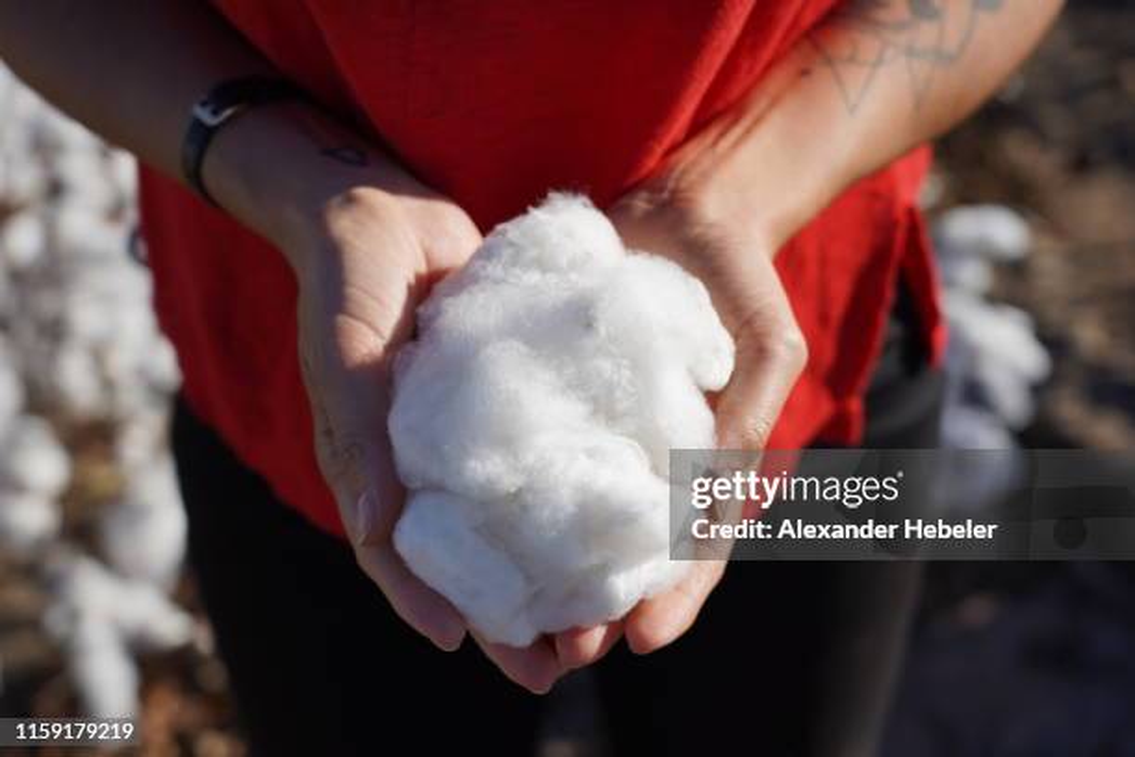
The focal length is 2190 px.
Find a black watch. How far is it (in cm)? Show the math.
Pixel: (223, 114)
Edge pixels: (182, 162), (267, 76)
Span in pixels = sqrt((267 - 182)**2 + (162 - 76)**2) = 121 px
Real span ~ 4.3 cm
Distance from the camera = focal length * real span / span in pixels = 2190 * 4.3 / 121 = 77.8 cm
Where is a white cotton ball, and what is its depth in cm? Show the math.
Pixel: (553, 422)
Edge pixels: (505, 641), (598, 214)
Span in pixels = sqrt((598 - 505)**2 + (641 - 214)**2) = 437 px
Real span ~ 14.6 cm
Distance from the camera = focal length * real span / span in pixels = 2190 * 14.6 / 437 = 73.2 cm
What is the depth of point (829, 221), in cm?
81.6
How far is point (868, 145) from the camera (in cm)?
79.7
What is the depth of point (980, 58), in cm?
82.2
